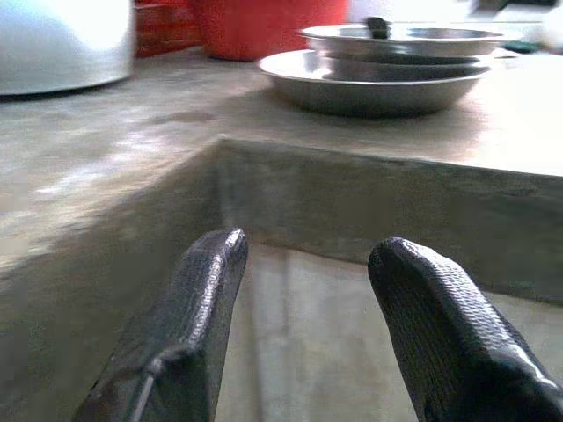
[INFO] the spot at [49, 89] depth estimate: 322 millimeters.
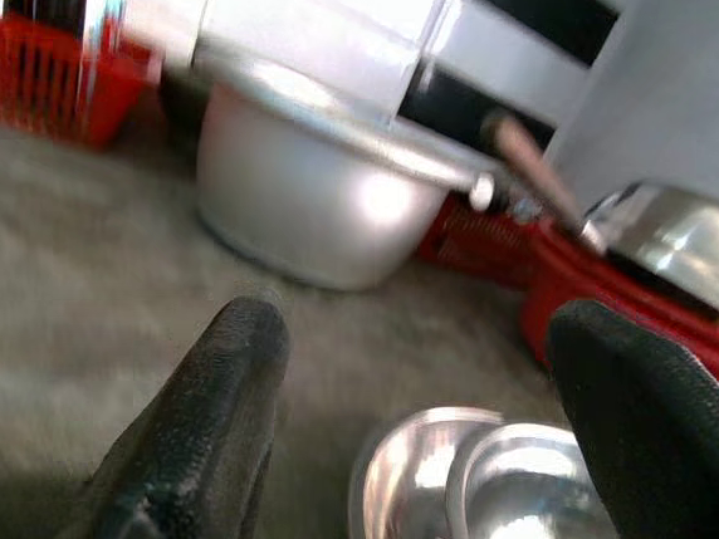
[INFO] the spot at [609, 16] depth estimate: 756 millimeters.
